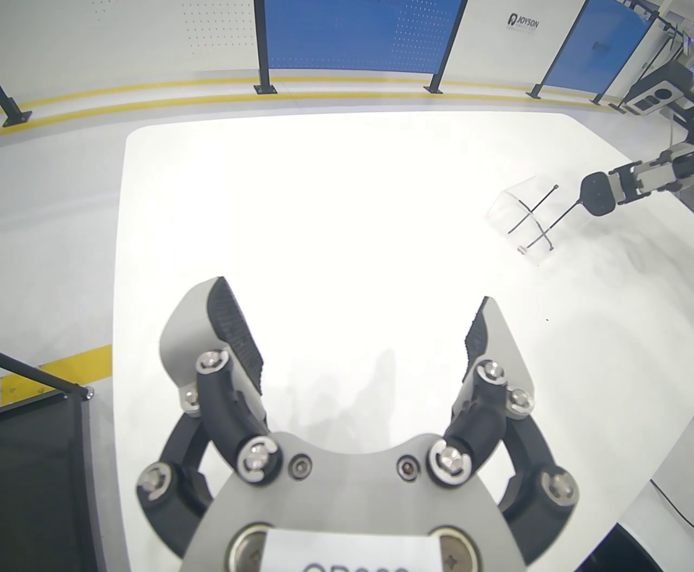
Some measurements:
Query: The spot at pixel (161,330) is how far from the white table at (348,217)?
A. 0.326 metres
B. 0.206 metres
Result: B.
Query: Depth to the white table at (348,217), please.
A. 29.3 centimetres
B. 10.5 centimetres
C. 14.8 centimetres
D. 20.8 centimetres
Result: A.
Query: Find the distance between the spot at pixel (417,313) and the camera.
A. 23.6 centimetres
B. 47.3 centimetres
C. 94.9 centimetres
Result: A.
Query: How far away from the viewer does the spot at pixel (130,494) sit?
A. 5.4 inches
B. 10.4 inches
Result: A.
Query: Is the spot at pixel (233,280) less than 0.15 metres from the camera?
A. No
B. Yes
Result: A.
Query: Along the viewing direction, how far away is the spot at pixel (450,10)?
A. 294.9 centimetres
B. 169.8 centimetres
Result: B.
